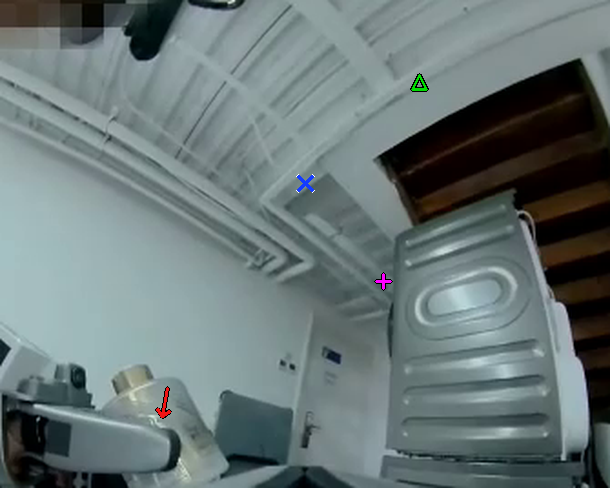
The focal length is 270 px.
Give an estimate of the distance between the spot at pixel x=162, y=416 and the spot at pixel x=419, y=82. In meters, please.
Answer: 1.60
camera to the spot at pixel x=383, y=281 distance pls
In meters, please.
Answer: 2.39
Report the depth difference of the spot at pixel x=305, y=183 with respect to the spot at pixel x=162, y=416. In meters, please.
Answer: 1.75
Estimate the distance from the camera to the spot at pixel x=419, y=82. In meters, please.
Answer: 1.28
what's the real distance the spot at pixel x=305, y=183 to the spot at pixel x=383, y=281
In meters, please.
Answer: 1.12
